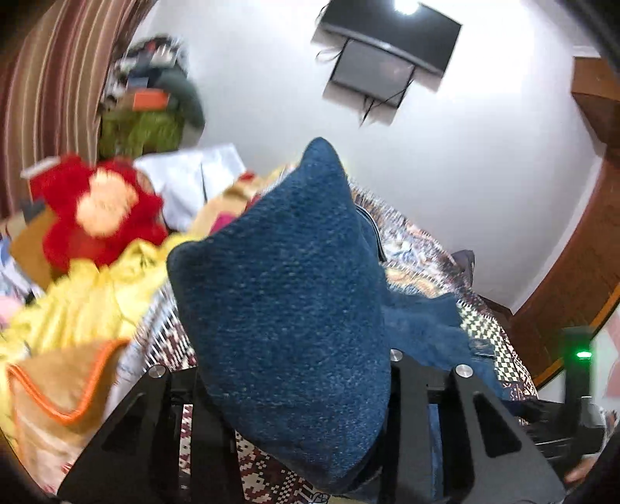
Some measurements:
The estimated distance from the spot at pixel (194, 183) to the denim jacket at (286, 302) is 71 centimetres.
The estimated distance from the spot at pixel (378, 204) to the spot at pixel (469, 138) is 101 centimetres.
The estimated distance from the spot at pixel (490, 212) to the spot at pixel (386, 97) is 104 centimetres.
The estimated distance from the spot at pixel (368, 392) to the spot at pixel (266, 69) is 154 centimetres.
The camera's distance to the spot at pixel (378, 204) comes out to 69 centimetres.
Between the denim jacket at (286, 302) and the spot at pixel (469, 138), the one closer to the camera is the denim jacket at (286, 302).
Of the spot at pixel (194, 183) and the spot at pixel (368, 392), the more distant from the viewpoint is the spot at pixel (194, 183).
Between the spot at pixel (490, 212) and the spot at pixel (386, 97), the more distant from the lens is the spot at pixel (490, 212).
